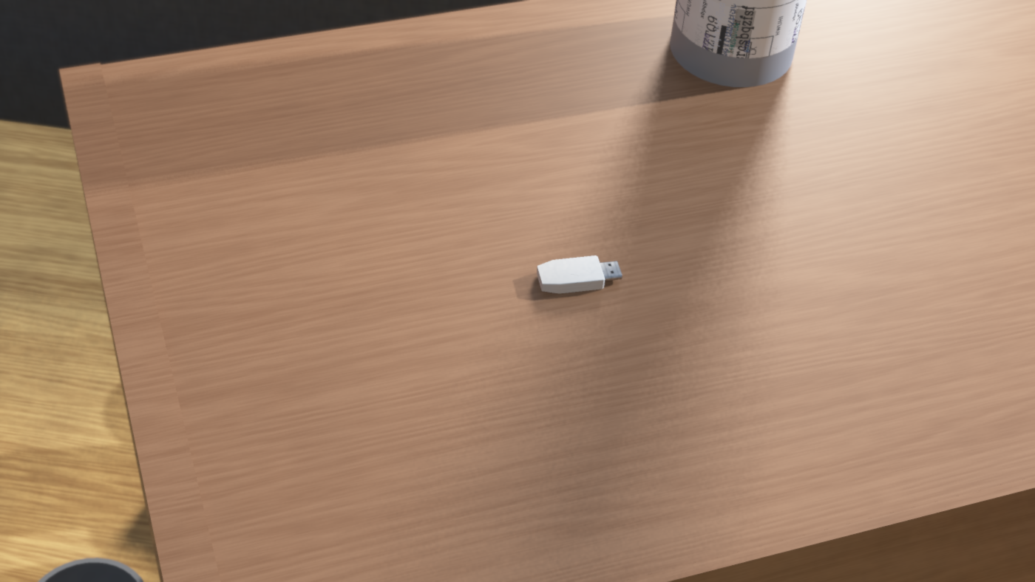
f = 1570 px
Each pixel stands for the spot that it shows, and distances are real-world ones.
distance from pixel <115, 574> to pixel <683, 486> is roughly 47.5cm
The depth of the plug at <577, 274> is 55.4cm.
Relative to the camera, pixel <115, 574> sits at a depth of 87.3cm.
The estimated distance from the plug at <577, 274> to pixel <758, 488> is 10.4cm.
